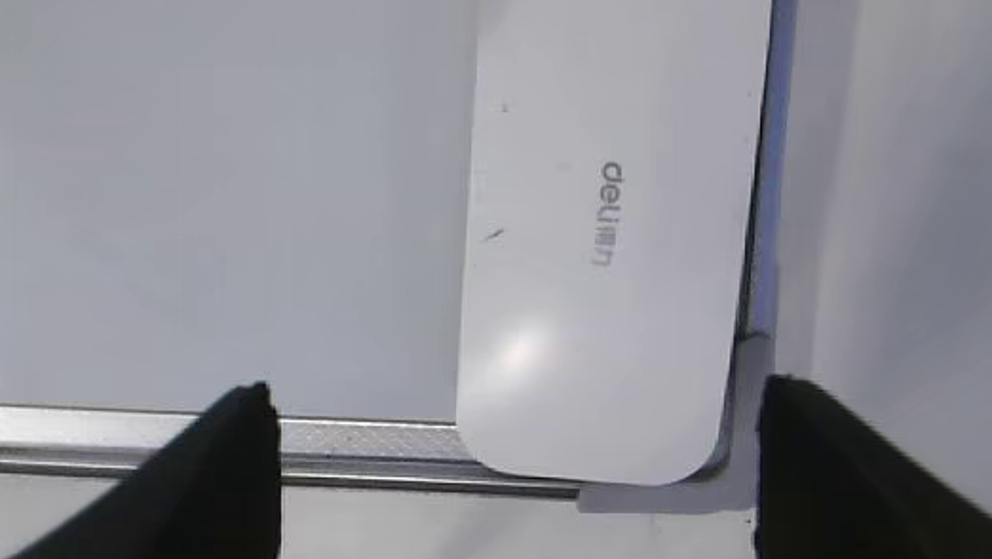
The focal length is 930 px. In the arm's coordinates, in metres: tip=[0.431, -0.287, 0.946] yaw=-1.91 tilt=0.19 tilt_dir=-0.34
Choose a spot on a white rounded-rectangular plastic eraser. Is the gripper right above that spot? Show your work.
White rounded-rectangular plastic eraser: pixel (626, 2)
Going straight down, the gripper lands at: (506, 262)
Offset right in the picture ≈ 0.027 m
Offset up in the picture ≈ 0.057 m
Picture right, in the arm's axes = (cos(yaw), sin(yaw)) = (cos(-1.91), sin(-1.91)) = (-0.333, -0.943)
Picture up, in the arm's axes = (-sin(yaw), cos(yaw)) = (0.943, -0.333)
Move = offset right · picture right + offset up · picture up = 0.027 · (-0.333, -0.943) + 0.057 · (0.943, -0.333) = (0.045, -0.044) m
Goal = tip + move = (0.431, -0.287) + (0.045, -0.044) = (0.476, -0.331) m
Length of the move = √(0.045² + (-0.044)²) = 0.063 m
Lined up (within 0.02 m)? 0.063 ≥ 0.02, so no
